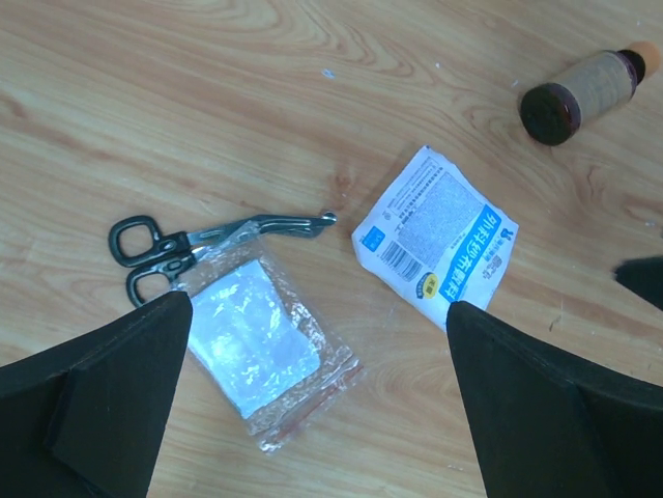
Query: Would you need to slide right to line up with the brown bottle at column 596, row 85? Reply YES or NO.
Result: YES.
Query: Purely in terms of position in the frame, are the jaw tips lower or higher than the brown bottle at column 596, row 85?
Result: Lower.
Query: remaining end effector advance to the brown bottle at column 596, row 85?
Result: 204 millimeters.
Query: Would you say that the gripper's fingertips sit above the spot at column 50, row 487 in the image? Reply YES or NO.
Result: YES.
